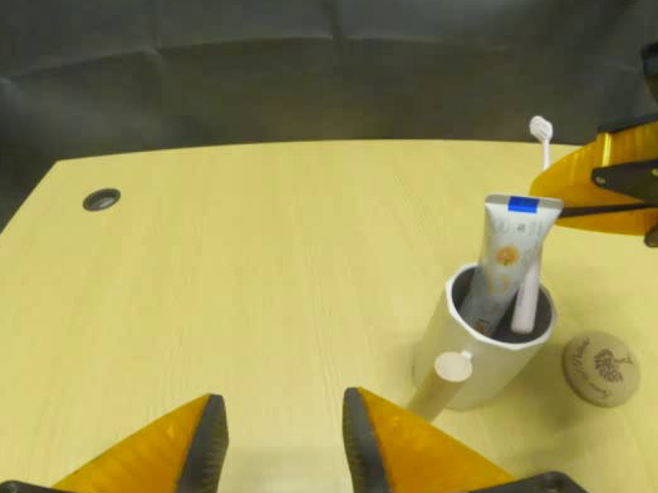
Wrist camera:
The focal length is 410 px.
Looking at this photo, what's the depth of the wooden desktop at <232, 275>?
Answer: 424 millimetres
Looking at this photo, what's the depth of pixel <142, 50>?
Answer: 588 millimetres
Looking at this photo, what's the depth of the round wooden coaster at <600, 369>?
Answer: 325 millimetres
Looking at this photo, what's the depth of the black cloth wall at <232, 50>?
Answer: 620 millimetres
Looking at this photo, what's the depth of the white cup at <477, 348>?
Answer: 242 millimetres
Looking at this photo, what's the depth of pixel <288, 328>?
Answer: 369 millimetres
